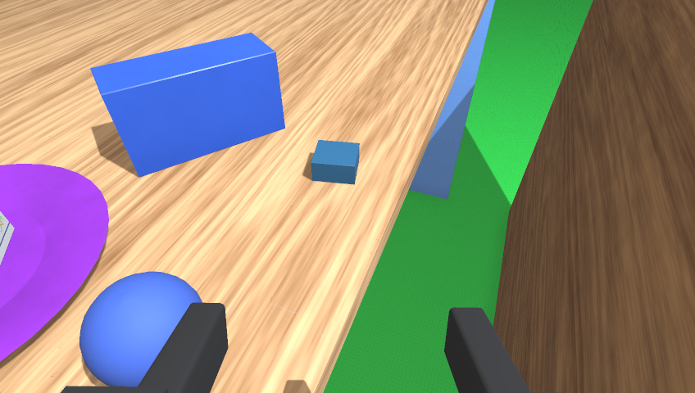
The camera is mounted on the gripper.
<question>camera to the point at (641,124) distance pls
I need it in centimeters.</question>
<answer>42.9 centimetres from the camera.</answer>
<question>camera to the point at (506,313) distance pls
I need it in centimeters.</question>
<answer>88.7 centimetres from the camera.</answer>
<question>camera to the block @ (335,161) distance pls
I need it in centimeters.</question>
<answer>37.0 centimetres from the camera.</answer>
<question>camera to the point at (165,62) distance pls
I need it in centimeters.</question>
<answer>37.0 centimetres from the camera.</answer>
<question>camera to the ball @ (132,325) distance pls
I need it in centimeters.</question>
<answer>20.5 centimetres from the camera.</answer>
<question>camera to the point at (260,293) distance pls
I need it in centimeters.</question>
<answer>29.2 centimetres from the camera.</answer>
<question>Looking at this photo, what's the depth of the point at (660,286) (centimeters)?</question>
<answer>It's 30.8 centimetres away.</answer>
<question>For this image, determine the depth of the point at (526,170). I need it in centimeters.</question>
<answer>Maybe 118.2 centimetres.</answer>
